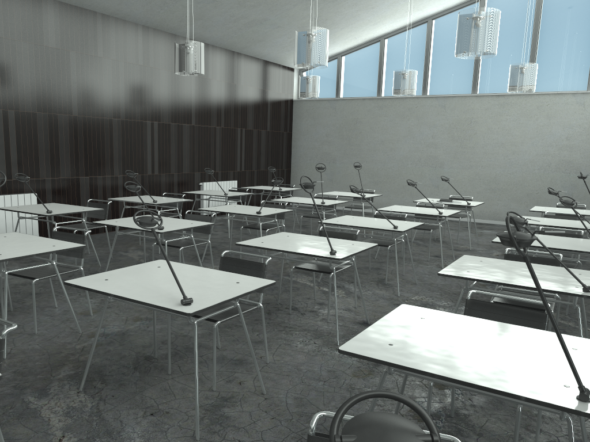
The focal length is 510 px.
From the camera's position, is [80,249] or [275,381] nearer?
[275,381]

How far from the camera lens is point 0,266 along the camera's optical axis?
3.30 metres

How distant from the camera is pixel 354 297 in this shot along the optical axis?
4.86m

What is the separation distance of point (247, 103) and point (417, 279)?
6436 mm

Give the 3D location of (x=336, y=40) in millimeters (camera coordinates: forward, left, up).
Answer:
(10884, -890, 3848)

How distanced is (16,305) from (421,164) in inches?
332

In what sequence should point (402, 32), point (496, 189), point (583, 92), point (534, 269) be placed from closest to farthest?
1. point (534, 269)
2. point (583, 92)
3. point (496, 189)
4. point (402, 32)

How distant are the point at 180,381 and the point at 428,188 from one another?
28.4 ft

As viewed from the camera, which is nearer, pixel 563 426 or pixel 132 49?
pixel 563 426

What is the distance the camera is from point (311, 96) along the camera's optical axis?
8620mm

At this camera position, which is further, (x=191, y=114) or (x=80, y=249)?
(x=191, y=114)

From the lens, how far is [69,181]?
7.30m

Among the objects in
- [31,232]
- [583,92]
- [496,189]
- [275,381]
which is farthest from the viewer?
[496,189]

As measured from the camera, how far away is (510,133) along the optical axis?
9856mm

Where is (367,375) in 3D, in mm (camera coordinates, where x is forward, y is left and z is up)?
(3195, -452, -967)

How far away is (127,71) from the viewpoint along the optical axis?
800cm

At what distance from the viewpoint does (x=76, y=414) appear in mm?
2648

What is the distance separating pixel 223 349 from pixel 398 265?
326 centimetres

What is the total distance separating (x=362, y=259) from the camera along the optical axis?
6.55 meters

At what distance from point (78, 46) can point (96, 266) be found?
11.2 feet

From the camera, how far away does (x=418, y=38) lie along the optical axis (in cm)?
1086

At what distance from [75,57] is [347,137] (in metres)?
6.16

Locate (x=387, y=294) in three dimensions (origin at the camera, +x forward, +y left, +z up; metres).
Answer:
(4.96, -0.90, -0.72)
